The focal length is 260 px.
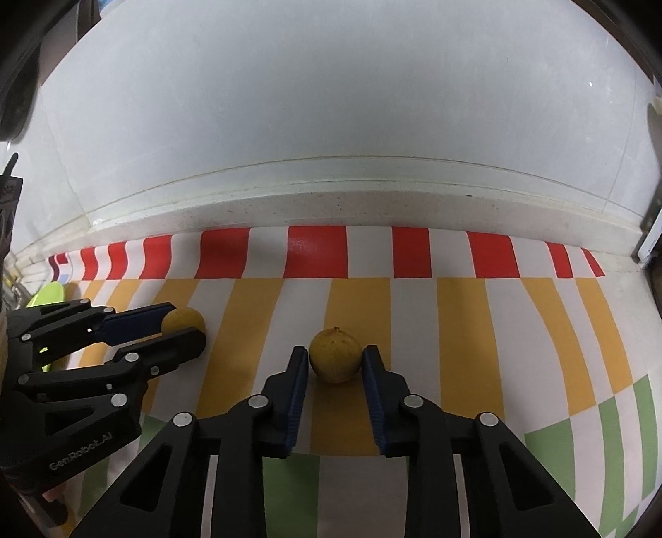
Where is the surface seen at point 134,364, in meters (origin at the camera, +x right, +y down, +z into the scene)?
(-0.086, 0.034, 0.080)

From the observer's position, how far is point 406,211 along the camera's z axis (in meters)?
0.170

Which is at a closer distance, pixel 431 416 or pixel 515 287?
pixel 431 416

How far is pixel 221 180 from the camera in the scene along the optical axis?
16.8cm

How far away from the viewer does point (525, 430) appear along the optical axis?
0.301 ft

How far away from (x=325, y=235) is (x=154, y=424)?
6.68 inches

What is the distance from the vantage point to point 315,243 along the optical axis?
0.177 metres

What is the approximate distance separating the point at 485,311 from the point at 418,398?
3.79 inches

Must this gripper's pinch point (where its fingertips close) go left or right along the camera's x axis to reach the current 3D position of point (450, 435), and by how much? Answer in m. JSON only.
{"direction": "right", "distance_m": 0.035}

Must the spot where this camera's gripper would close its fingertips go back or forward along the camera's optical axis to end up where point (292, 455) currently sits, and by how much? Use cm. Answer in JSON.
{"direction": "back", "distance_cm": 2.9}

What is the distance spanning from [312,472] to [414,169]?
0.190 metres

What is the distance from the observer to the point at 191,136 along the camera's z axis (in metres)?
0.140

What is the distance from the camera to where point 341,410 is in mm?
114

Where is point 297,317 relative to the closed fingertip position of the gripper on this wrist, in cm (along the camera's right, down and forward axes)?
(-2.4, -1.7, 2.2)

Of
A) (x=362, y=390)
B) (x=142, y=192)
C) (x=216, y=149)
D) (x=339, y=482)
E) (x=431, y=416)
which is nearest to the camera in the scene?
(x=431, y=416)

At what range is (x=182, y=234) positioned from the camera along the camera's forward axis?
0.608 ft

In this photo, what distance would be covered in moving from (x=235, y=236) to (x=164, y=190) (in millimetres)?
83

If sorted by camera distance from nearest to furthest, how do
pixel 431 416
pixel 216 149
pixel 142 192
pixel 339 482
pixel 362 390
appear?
1. pixel 431 416
2. pixel 339 482
3. pixel 362 390
4. pixel 216 149
5. pixel 142 192

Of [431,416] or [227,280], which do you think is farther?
[227,280]

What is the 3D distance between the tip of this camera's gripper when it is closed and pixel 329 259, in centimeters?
7.0

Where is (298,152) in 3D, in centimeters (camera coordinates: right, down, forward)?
(-2.5, -9.0, 15.6)

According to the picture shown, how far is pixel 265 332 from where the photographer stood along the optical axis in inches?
5.70

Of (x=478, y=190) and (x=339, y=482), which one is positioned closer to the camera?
(x=339, y=482)

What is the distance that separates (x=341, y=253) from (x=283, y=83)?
122mm

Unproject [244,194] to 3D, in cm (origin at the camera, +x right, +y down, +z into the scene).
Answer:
(-6.6, -6.5, 16.9)

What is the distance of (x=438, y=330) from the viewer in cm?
13.8

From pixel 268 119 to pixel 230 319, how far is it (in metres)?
0.133
